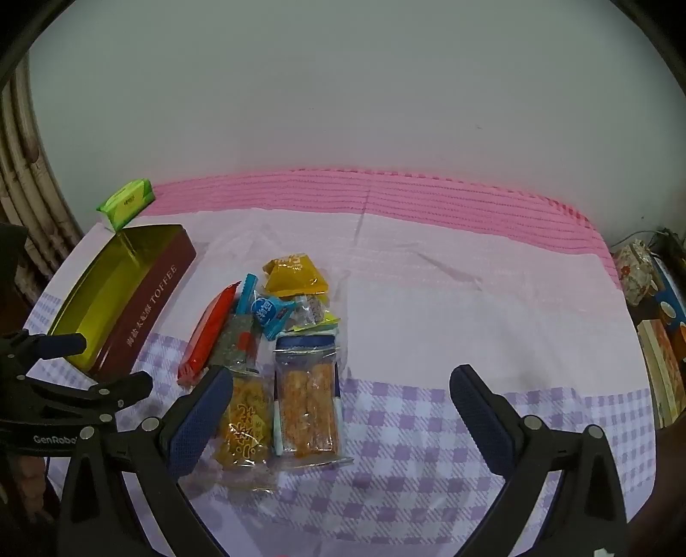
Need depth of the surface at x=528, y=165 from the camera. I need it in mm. It's about 325 millimeters away.
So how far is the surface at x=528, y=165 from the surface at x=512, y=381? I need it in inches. I'd say 14.6 inches.
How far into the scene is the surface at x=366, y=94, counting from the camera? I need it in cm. I'd estimate 32.8 centimeters.
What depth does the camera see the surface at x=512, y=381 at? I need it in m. Depth: 0.165 meters.
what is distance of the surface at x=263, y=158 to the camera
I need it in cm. Close to 45.4 centimeters.
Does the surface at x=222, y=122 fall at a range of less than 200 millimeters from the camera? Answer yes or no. no
